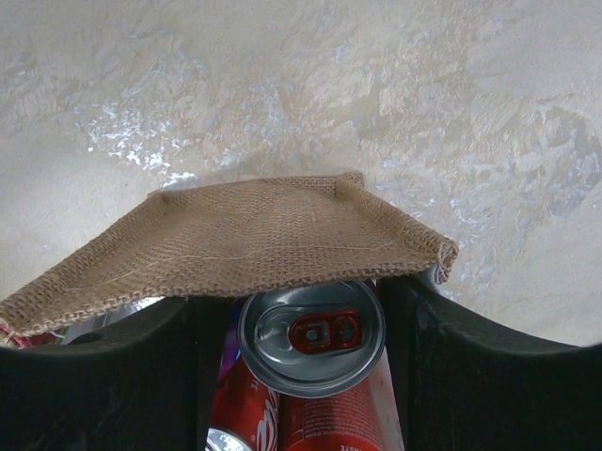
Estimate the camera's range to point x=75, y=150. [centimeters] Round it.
roughly 24 centimeters
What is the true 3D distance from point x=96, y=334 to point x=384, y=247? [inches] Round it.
roughly 3 inches
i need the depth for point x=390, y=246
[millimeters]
roughly 121 millimeters
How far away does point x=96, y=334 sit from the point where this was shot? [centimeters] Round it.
roughly 8 centimeters
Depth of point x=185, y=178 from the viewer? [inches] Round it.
roughly 10 inches
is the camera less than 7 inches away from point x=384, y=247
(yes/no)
yes
